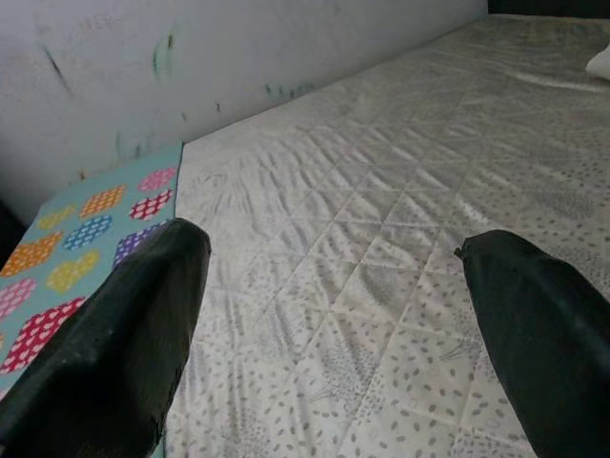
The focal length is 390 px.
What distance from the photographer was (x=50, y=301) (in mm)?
799

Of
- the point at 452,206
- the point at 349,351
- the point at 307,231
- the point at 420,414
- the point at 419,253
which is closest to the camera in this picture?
the point at 420,414

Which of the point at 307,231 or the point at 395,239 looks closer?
the point at 395,239

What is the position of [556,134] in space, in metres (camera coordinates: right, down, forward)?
(0.454, -0.168, 0.710)

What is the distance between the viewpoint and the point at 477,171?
690 millimetres

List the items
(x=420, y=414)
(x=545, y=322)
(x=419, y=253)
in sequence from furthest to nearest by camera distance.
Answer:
(x=419, y=253) → (x=420, y=414) → (x=545, y=322)

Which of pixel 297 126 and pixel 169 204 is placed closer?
pixel 169 204

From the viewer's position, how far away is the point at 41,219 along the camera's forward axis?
114.1 centimetres

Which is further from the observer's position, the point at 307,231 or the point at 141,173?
the point at 141,173

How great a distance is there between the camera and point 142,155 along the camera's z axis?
1339 millimetres

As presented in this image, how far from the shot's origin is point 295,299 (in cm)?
58.0

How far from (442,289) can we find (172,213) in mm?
674

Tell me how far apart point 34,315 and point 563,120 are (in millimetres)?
1099

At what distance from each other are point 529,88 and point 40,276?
3.938 feet

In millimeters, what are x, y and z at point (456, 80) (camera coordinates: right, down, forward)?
(399, -390, 1043)

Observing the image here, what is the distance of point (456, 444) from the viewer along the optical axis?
0.365 m

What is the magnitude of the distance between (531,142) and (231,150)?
0.770 meters

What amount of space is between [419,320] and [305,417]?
178 millimetres

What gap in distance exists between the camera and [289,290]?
59.9 centimetres

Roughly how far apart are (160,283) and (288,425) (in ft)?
1.366

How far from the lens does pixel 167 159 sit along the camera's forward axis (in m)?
1.233

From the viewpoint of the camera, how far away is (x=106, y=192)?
3.820ft

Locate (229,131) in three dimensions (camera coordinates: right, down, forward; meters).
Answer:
(-0.260, -0.315, 1.291)
